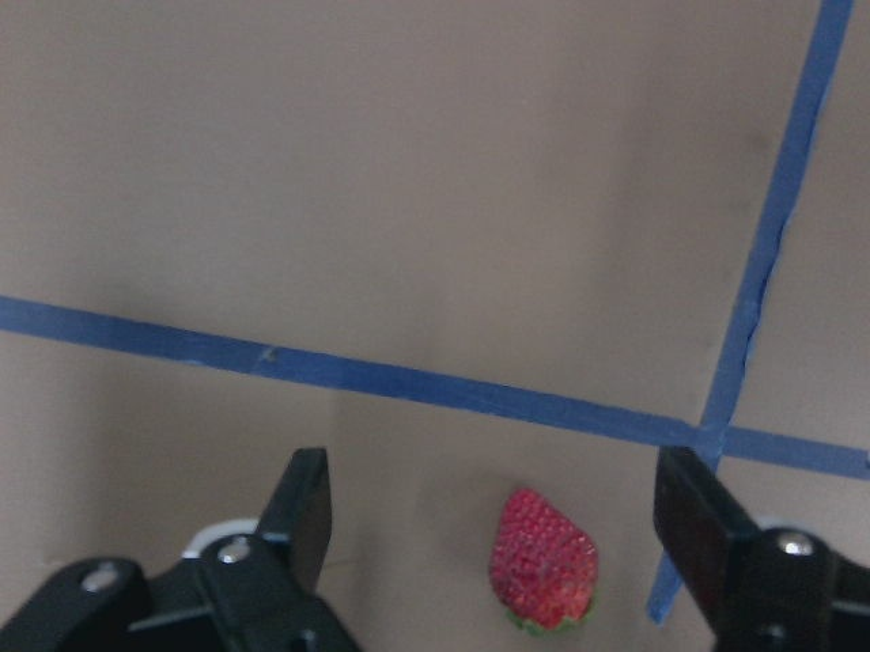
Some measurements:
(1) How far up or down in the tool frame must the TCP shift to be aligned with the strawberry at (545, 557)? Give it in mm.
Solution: For the arm to point straight at the strawberry at (545, 557), its up/down shift in the tool frame is 30 mm down.
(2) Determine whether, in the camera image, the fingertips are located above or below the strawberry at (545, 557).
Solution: The fingertips appear above the strawberry at (545, 557) in the camera image.
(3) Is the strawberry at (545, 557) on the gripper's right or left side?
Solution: The strawberry at (545, 557) is positioned to the gripper's right.
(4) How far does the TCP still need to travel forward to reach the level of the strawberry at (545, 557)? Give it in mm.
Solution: In the pointing direction, the distance still to close between the jaws and the strawberry at (545, 557) is 13 mm.
